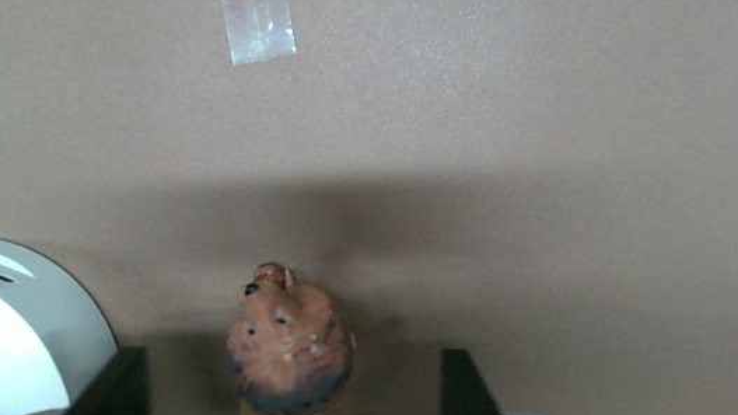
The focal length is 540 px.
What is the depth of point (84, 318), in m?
0.201
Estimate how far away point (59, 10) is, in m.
0.204
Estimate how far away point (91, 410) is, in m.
0.119
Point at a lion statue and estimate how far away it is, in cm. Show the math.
Position in the image: (287, 377)
Edges: (234, 375), (350, 375)
Span in pixels = 350 - 234 = 116 px
Real span ~ 3.2 cm
Depth = focal length * real span / span in pixels = 540 * 3.2 / 116 = 14.9 cm
